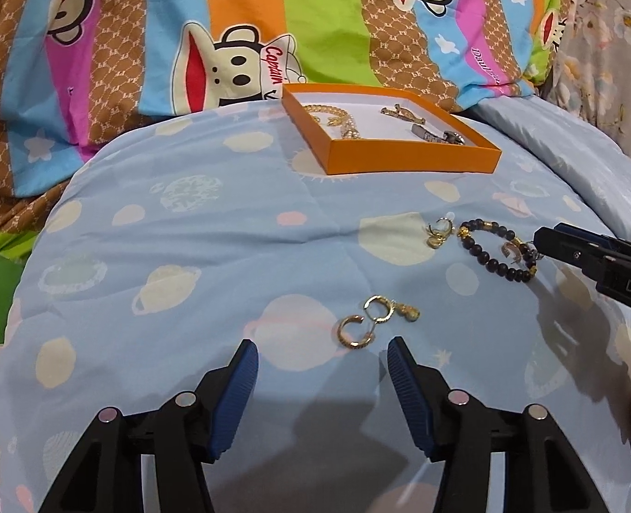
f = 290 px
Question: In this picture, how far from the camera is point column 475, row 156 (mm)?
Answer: 248 mm

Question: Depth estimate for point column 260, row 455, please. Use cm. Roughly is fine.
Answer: 9 cm

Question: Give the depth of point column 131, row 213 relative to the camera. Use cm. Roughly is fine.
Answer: 19 cm

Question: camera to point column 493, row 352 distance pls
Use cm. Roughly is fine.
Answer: 13 cm

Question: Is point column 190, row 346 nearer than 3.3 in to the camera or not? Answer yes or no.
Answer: No

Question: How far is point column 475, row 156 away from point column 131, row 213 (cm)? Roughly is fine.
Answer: 32 cm

